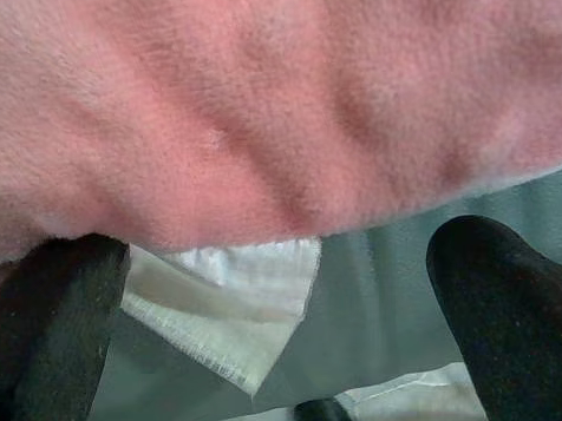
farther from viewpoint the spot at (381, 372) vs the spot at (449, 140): spot at (381, 372)
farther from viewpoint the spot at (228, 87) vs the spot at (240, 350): spot at (240, 350)
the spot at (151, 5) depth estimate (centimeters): 6.0
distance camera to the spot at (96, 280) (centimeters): 7.9
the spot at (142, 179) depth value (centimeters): 7.2
